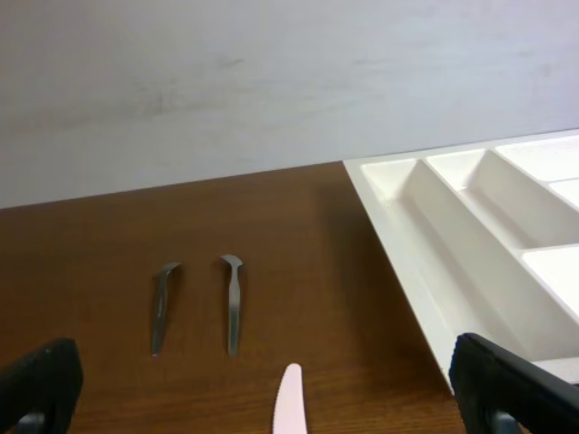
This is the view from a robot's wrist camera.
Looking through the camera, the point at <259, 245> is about 17 inches away.
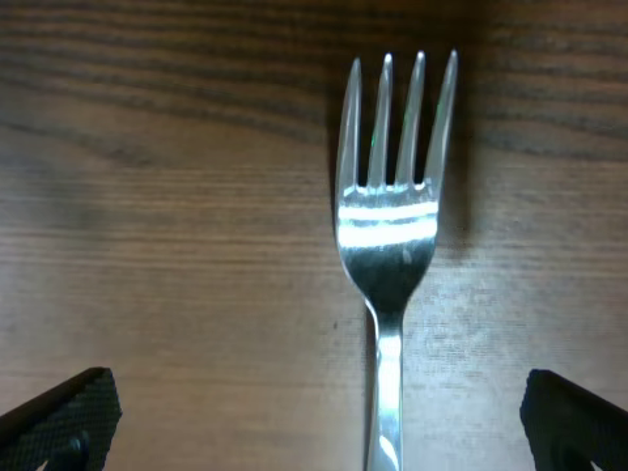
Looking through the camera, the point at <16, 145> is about 4 inches away.
